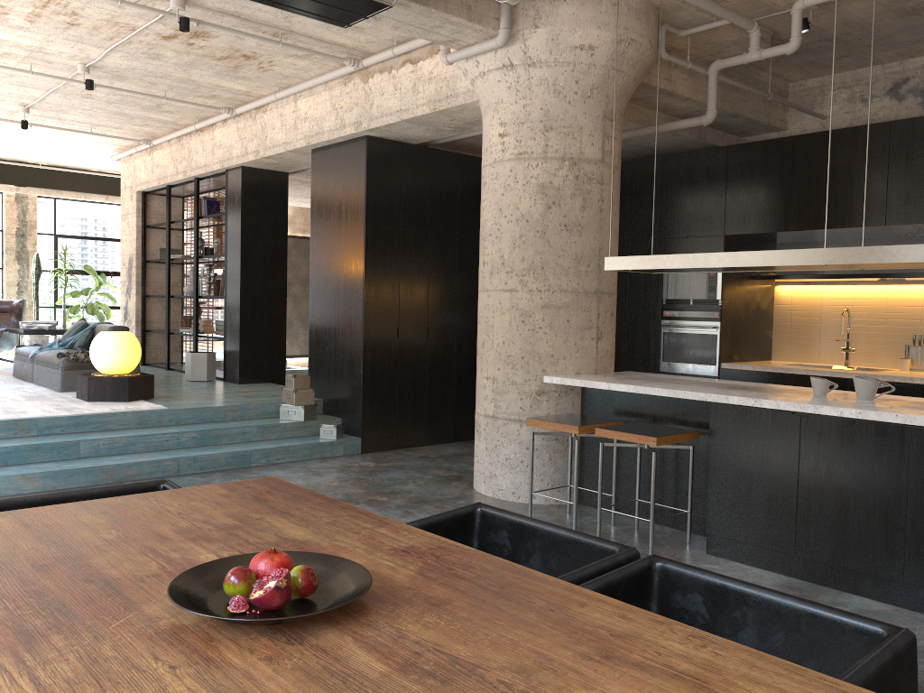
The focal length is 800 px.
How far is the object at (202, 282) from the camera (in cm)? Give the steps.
Endpoints: (201, 265), (203, 295)
Real span: about 42.9 cm
Span in the image = sqrt((203 - 201)^2 + (295 - 265)^2) = 30 px
Depth = focal length * real span / span in the image = 800 * 42.9 / 30 = 1144.0 cm
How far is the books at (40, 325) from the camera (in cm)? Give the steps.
Endpoints: (19, 324), (57, 324)
Real span: about 49.2 cm
Span in the image = 57 - 19 = 38 px
Depth = focal length * real span / span in the image = 800 * 49.2 / 38 = 1035.8 cm
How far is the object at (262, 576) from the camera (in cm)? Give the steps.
Endpoints: (223, 583), (291, 583)
Real span: about 15.1 cm
Span in the image = 291 - 223 = 68 px
Depth = focal length * real span / span in the image = 800 * 15.1 / 68 = 177.6 cm
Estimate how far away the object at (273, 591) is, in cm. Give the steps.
Endpoints: (250, 594), (291, 594)
Real span: about 8.8 cm
Span in the image = 291 - 250 = 41 px
Depth = focal length * real span / span in the image = 800 * 8.8 / 41 = 171.7 cm
